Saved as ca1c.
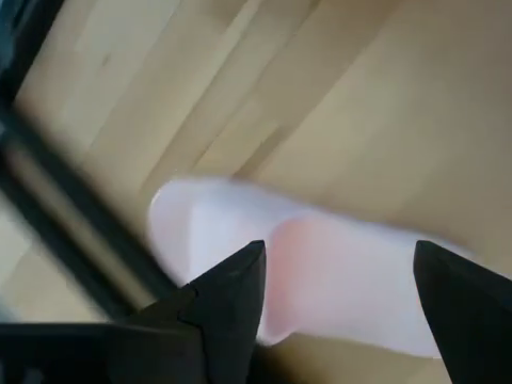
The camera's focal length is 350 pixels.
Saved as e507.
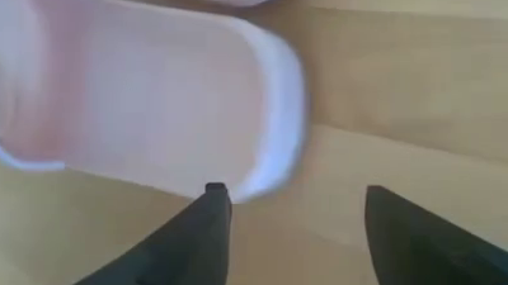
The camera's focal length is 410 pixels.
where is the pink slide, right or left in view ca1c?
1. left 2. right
2. right

